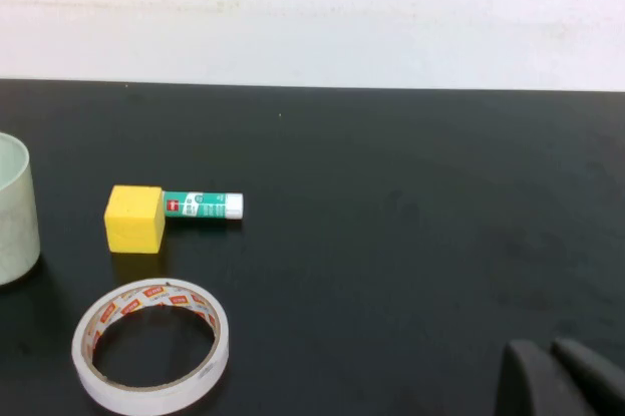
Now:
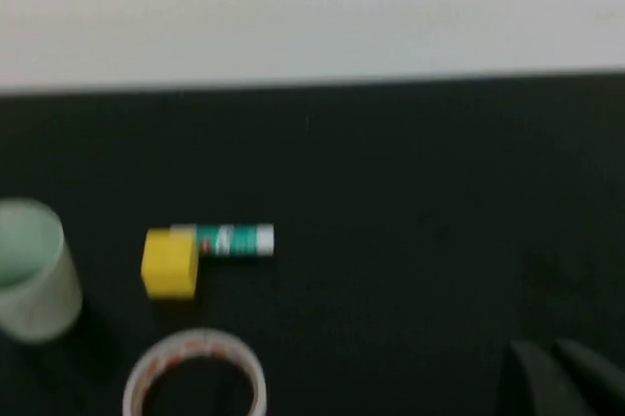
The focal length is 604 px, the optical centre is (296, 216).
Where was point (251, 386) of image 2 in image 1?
[212, 331]
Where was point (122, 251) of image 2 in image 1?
[85, 211]
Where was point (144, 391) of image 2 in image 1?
[98, 335]
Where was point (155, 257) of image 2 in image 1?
[120, 205]
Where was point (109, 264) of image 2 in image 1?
[70, 222]
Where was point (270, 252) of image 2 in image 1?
[239, 215]
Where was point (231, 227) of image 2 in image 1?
[200, 193]
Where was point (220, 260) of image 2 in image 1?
[187, 219]
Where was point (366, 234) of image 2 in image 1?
[337, 207]
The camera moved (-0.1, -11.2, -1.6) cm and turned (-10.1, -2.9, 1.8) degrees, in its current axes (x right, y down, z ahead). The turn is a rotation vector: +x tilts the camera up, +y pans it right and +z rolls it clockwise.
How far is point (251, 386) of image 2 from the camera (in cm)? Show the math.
Same point in image 1: (212, 331)
Lens distortion: small
With the camera's turn undone = (212, 331) rotated by (10.1, 2.9, -1.8) degrees = (246, 225)
Shift in y = 225 - 386 = -161 px
Pixels from centre = 225 - 216 = 9 px
Depth = (focal length * move down - pixels from centre * move ahead) / shift = (604 * (-11.2) - 9 * (-1.6)) / (-161) = (-6764.8 - (-14.4)) / (-161) = -6750.4 / (-161) = 41.9 cm
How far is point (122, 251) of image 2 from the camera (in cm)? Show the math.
Same point in image 1: (85, 211)
Lens distortion: small
With the camera's turn undone = (85, 211) rotated by (10.1, 2.9, -1.8) degrees = (114, 110)
Shift in y = 110 - 251 = -141 px
Pixels from centre = 110 - 216 = -106 px
Depth = (focal length * move down - pixels from centre * move ahead) / shift = (604 * (-11.2) - (-106) * (-1.6)) / (-141) = (-6764.8 - 169.6) / (-141) = -6934.4 / (-141) = 49.2 cm
